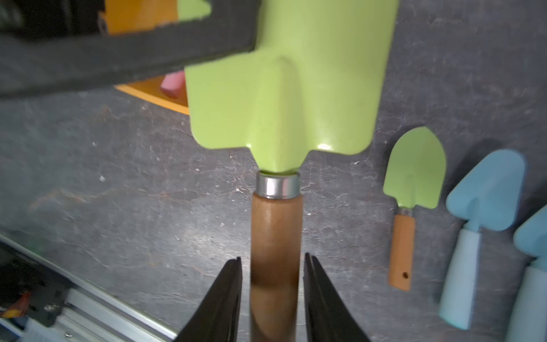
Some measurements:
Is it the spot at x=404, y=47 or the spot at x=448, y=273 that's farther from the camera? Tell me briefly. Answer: Farther: the spot at x=404, y=47
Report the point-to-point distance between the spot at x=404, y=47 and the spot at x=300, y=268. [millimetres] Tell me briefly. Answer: Somewhere around 327 millimetres.
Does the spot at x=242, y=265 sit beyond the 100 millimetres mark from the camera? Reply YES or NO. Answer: YES
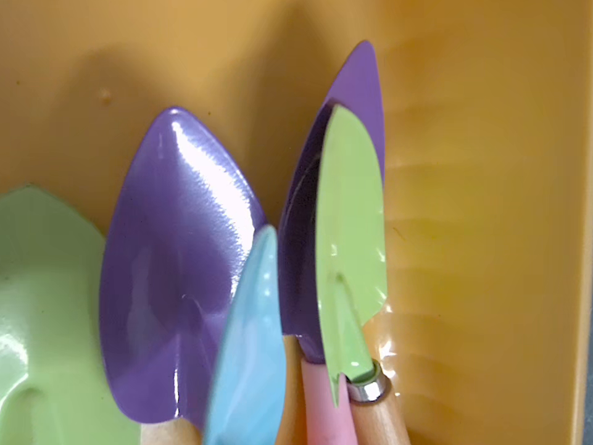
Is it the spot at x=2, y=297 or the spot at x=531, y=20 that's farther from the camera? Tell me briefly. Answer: Farther: the spot at x=531, y=20
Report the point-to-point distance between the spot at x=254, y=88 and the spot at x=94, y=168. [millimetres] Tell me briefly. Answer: Somewhere around 63 millimetres.
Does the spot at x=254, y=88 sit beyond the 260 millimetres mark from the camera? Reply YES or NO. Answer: NO
